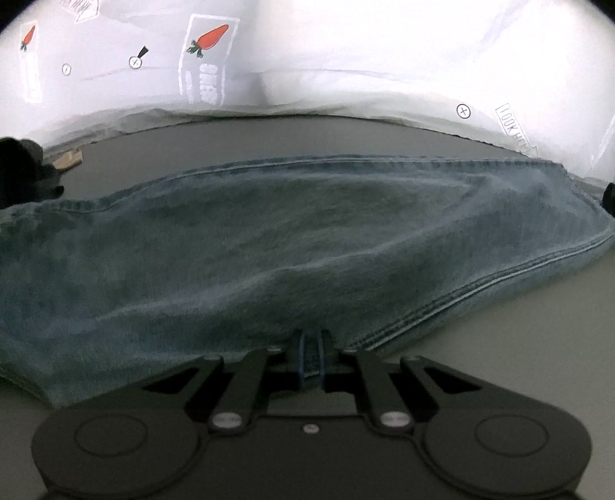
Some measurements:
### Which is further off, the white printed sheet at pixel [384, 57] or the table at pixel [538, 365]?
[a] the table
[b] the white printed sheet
b

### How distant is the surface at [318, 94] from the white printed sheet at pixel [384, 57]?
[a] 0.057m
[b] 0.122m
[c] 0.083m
b

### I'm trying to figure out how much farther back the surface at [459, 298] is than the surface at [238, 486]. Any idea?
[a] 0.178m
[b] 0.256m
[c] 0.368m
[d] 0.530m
a

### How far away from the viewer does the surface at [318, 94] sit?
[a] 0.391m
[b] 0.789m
a

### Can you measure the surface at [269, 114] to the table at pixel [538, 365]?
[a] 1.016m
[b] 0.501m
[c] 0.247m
b

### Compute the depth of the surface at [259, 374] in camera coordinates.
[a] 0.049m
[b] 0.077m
b

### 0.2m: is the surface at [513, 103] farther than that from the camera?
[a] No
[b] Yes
b

